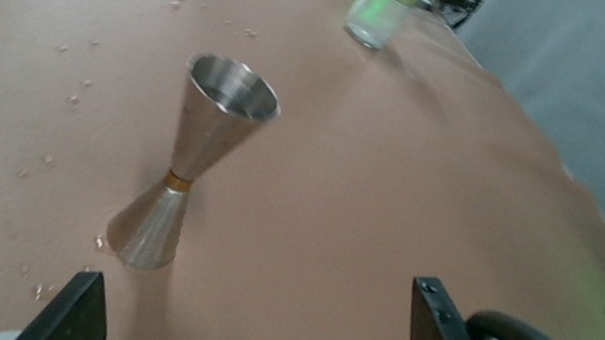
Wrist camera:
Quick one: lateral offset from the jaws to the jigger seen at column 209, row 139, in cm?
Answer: My estimate is 2.8 cm to the left.
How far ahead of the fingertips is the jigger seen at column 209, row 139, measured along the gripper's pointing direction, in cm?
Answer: 7.8 cm from the fingertips.
